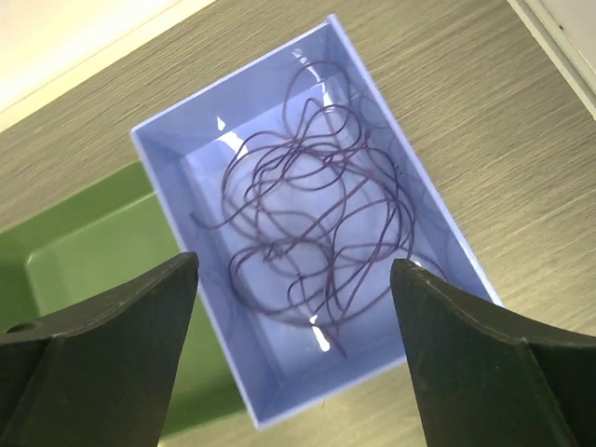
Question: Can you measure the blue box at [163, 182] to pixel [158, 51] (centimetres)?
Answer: 17 centimetres

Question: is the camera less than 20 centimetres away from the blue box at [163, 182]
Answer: no

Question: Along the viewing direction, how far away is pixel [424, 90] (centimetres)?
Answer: 31 centimetres

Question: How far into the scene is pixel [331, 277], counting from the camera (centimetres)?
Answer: 30 centimetres

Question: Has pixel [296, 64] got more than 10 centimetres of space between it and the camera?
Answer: yes

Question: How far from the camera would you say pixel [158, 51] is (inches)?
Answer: 14 inches

